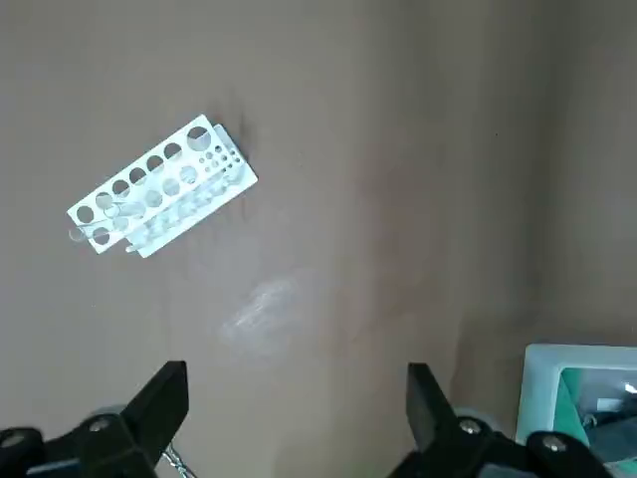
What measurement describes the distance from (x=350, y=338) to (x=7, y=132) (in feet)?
1.998

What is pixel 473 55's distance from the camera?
1.810 feet

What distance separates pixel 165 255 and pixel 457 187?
463mm

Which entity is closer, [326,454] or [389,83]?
[389,83]

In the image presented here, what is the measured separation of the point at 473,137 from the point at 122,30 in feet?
1.742

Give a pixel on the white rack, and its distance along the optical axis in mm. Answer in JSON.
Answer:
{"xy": [156, 186], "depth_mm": 492}

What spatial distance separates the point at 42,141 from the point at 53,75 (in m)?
0.098

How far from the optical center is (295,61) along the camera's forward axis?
0.553 metres

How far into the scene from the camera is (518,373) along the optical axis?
640 mm

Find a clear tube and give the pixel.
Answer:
(99, 226)

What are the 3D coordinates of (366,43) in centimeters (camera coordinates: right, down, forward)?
(6.6, -28.8, 54.9)

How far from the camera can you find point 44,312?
2.036ft

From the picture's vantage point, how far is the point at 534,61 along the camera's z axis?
0.553 m

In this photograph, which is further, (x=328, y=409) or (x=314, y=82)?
(x=328, y=409)

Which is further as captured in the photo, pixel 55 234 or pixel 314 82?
pixel 55 234

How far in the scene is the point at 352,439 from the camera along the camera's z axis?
0.662 m

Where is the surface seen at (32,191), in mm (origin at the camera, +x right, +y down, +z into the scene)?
(-441, -81, 586)

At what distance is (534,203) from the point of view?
59.0 cm

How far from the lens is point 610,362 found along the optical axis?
0.594 m
